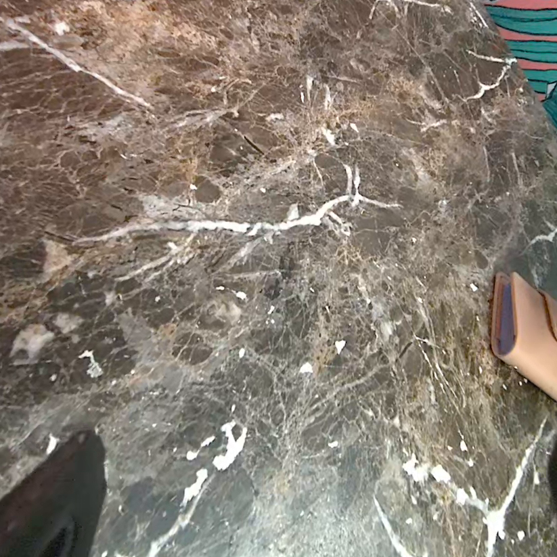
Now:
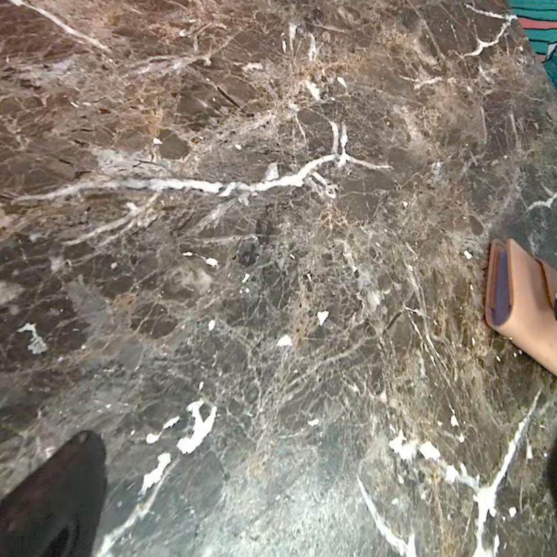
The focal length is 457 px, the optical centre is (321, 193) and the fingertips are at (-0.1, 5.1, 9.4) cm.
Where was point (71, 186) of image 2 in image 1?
[121, 228]
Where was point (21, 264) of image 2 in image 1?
[81, 298]
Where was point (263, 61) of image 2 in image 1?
[284, 112]
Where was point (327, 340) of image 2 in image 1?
[344, 368]
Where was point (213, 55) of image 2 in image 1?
[240, 108]
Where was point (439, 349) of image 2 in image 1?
[448, 377]
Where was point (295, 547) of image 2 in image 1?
out of view
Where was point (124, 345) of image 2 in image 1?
[167, 370]
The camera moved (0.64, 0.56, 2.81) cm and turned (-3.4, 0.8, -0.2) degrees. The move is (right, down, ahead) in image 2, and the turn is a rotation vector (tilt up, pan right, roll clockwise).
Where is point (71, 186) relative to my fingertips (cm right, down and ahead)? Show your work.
Same point in image 1: (121, 228)
Lens distortion: small
Without the rotation = (121, 228) rotated by (3.4, -0.8, 0.2) degrees = (114, 200)
Shift in x = 114 - 71 = 43 px
Pixels from centre = 114 - 321 = -207 px
Depth = (focal length × move right - pixels from centre × move ahead) / shift = (457 × 0.64 - (-207) × 2.81) / 43 = (292.48 - (-581.67)) / 43 = 874.15 / 43 = 20.3 cm
Right of the camera = (x - centre x) × depth / focal length = (71 - 321) × 20.3 / 457 = -11.1 cm
Down from the camera = (y - centre y) × depth / focal length = (186 - 193) × 20.3 / 457 = -0.3 cm
From the fingertips = (right, down, depth) - fingertips = (-11.1, -0.3, 20.3) - (-0.1, 5.1, 9.4) = (-11.0, -5.4, 10.9) cm
Between the fingers? no
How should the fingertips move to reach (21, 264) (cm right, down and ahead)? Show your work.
Same point in image 1: (81, 298)
Lens distortion: small
Without the rotation = (81, 298) rotated by (3.4, -0.8, 0.2) degrees = (75, 270)
Shift in x = 75 - 21 = 54 px
Pixels from centre = 75 - 321 = -246 px
Depth = (focal length × move right - pixels from centre × move ahead) / shift = (457 × 0.64 - (-246) × 2.81) / 54 = (292.48 - (-691.26)) / 54 = 983.74 / 54 = 18.2 cm
Right of the camera = (x - centre x) × depth / focal length = (21 - 321) × 18.2 / 457 = -11.9 cm
Down from the camera = (y - centre y) × depth / focal length = (264 - 193) × 18.2 / 457 = 2.8 cm
From the fingertips = (right, down, depth) - fingertips = (-11.9, 2.8, 18.2) - (-0.1, 5.1, 9.4) = (-11.8, -2.3, 8.8) cm
Between the fingers? no
